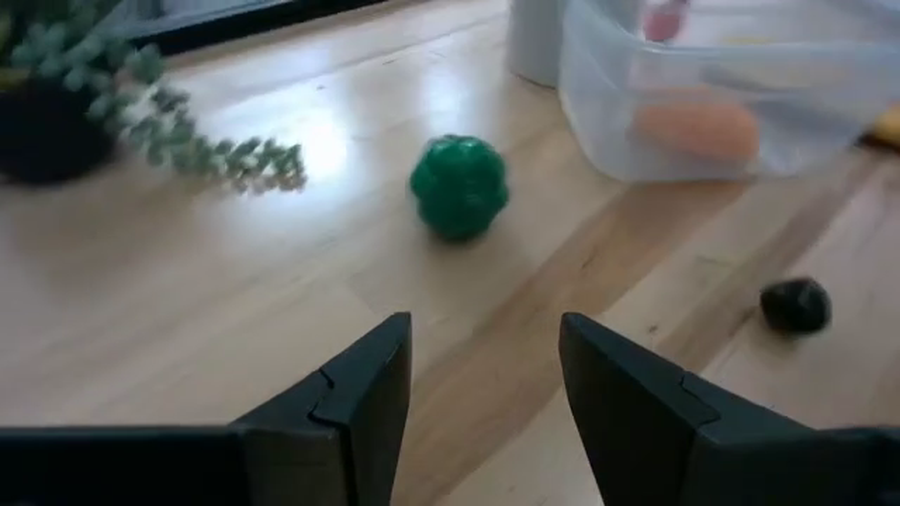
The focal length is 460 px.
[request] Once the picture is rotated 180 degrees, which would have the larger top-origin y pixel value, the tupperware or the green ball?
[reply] the tupperware
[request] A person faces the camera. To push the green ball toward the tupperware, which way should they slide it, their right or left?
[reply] left
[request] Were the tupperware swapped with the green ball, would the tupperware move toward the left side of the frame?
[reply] yes
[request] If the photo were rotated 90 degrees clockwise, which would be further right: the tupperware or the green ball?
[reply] the tupperware
